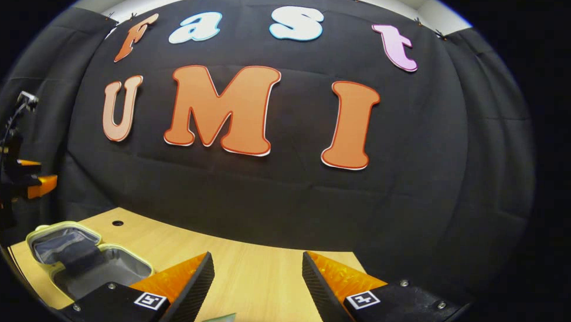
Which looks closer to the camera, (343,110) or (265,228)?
(343,110)

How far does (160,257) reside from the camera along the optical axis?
0.417 meters

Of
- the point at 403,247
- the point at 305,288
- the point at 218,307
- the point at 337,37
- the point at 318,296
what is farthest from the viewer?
the point at 403,247

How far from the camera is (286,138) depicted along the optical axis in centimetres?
54.3

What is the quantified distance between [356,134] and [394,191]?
270 mm

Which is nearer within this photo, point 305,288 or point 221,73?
point 305,288

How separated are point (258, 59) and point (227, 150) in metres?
0.342

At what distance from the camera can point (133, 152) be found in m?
0.537

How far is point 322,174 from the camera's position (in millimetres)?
564

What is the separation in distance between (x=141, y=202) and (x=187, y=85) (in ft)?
1.807

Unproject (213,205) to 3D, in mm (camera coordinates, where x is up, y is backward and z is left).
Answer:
(-172, -589, 240)

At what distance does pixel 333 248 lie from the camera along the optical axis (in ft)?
2.074

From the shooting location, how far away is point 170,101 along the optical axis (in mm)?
516

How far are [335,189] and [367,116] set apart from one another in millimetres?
278

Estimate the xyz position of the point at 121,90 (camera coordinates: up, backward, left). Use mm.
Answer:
(355, -504, 657)

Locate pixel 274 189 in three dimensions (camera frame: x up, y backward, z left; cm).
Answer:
(-9.9, -57.5, 3.2)

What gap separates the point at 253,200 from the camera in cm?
58.3

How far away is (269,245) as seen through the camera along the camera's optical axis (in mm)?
629

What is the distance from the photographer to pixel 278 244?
628 millimetres

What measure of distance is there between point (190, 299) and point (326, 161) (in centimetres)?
52.2

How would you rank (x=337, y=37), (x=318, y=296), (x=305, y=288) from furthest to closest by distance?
(x=337, y=37)
(x=305, y=288)
(x=318, y=296)

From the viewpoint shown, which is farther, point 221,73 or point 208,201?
point 208,201

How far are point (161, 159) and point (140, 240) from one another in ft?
1.130
